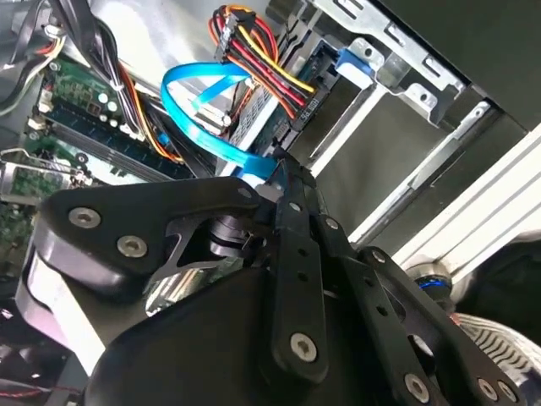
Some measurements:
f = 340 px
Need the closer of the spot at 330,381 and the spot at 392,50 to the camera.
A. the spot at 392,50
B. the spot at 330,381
B
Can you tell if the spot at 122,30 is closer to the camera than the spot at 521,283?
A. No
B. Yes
B
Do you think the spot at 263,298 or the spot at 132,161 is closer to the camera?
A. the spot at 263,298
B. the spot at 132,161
A
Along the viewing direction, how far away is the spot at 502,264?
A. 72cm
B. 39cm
A
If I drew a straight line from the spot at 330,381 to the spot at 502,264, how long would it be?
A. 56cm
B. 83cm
B
